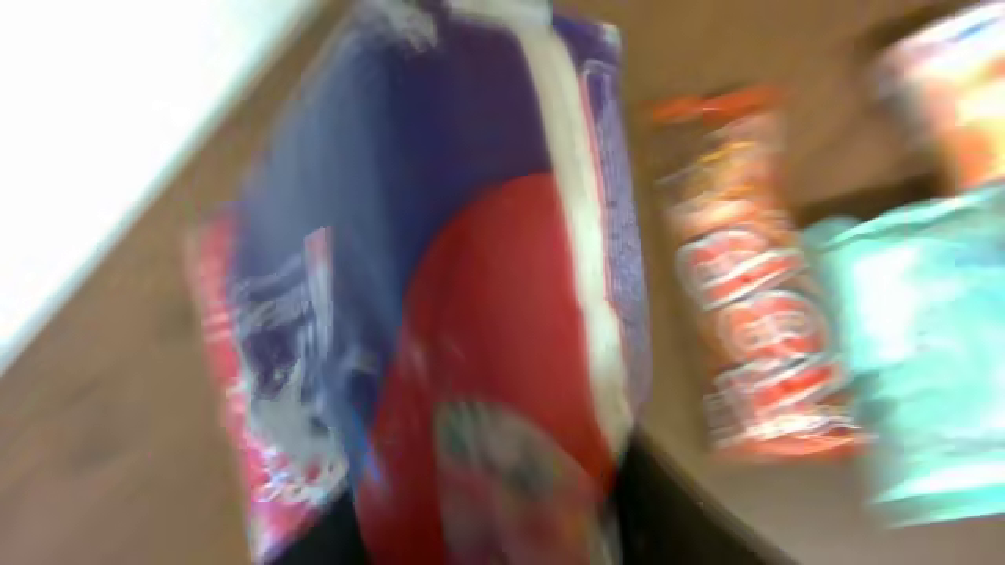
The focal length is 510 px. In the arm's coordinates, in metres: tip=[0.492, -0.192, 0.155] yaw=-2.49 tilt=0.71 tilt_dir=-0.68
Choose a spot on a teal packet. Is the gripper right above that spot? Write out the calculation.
Teal packet: pixel (942, 361)
Where the gripper would land: (565, 433)
Offset right in the picture ≈ 0.159 m
Offset up in the picture ≈ 0.030 m
Picture right, in the arm's axes = (cos(yaw), sin(yaw)) = (cos(-2.49), sin(-2.49)) = (-0.795, -0.606)
Picture up, in the arm's axes = (-sin(yaw), cos(yaw)) = (0.606, -0.795)
Move = offset right · picture right + offset up · picture up = 0.159 · (-0.795, -0.606) + 0.030 · (0.606, -0.795) = (-0.108, -0.120) m
Target = tip + move = (0.492, -0.192) + (-0.108, -0.120) = (0.384, -0.312) m
Distance to move = √((-0.108)² + (-0.120)²) = 0.161 m
Lined up (within 0.02 m)? 0.161 ≥ 0.02, so no
